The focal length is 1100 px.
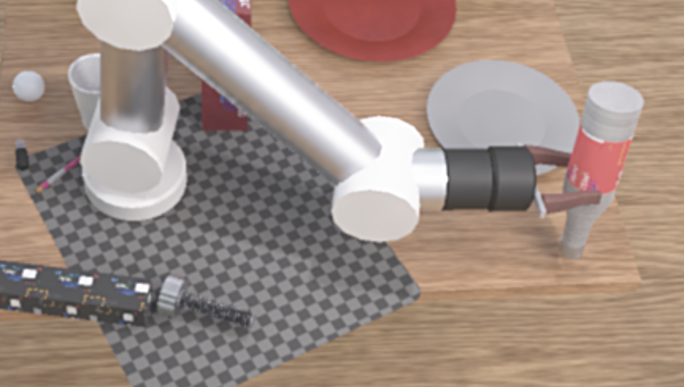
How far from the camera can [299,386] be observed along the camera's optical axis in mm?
2052

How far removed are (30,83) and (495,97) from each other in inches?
24.69

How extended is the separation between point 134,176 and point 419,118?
16.40 inches

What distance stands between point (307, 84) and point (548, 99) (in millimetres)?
480

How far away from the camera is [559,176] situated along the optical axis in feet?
4.810

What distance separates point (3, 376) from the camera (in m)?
2.007

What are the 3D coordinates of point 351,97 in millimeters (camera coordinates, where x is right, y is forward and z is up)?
(13, 1518, 132)

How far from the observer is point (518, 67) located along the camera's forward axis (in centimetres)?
156.0

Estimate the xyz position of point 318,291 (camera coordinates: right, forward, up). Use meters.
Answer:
(-0.029, 1.320, -0.118)

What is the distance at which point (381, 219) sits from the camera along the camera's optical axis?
4.035 ft

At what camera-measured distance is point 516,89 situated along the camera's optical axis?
5.076 ft

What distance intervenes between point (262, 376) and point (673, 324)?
0.837 metres

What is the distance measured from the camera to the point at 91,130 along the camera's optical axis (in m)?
1.283

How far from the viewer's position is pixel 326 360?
209.0 cm

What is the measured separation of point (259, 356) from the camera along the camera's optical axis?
125.9 centimetres

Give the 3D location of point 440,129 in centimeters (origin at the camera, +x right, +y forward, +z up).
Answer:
(13.2, 147.8, 8.6)
